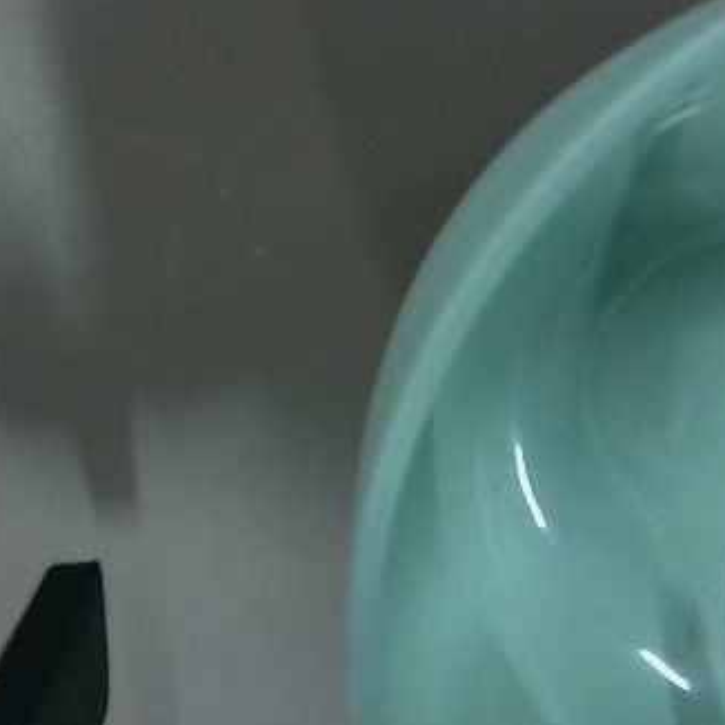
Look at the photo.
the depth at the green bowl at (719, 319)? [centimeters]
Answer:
17.3 centimeters
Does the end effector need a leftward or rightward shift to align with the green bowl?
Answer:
Right
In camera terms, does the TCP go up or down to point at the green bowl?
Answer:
Up
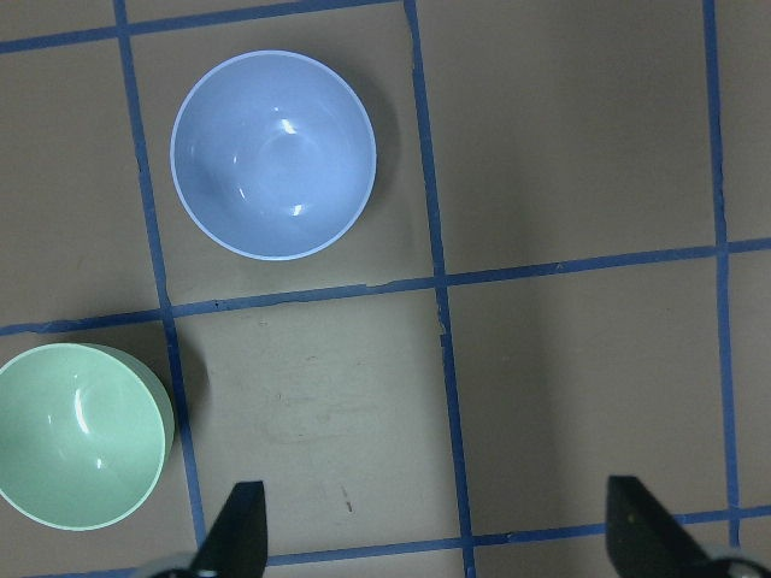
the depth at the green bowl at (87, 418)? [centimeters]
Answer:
49.5 centimeters
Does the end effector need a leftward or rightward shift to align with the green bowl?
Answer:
Left
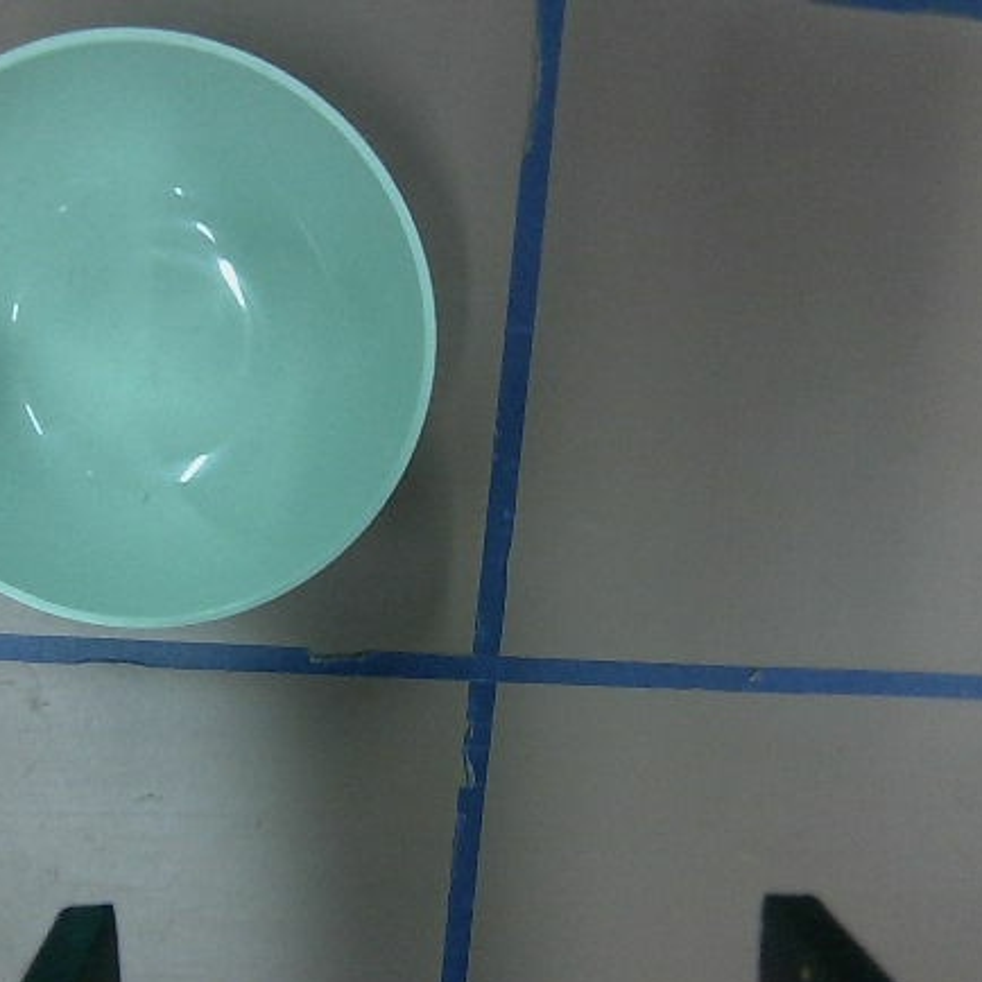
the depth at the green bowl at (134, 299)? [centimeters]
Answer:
33.9 centimeters
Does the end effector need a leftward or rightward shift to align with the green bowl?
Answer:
Left
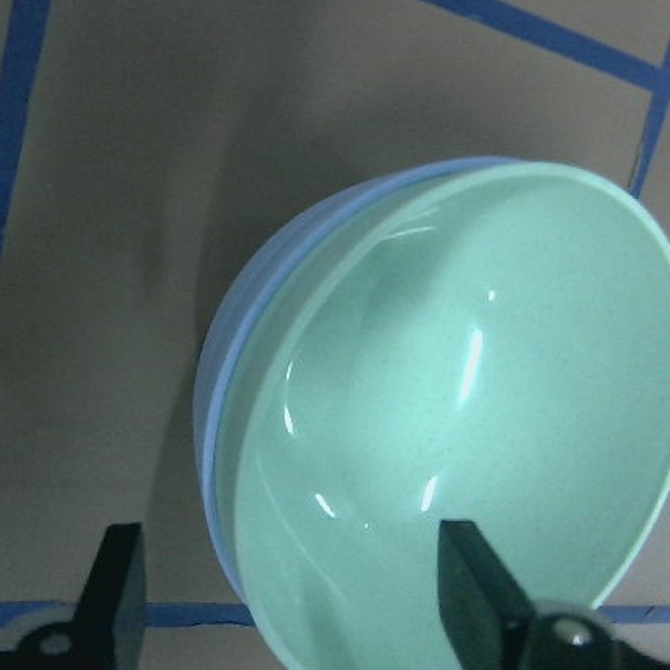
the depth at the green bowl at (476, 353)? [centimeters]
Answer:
26.3 centimeters
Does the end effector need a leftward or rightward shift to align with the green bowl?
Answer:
Right
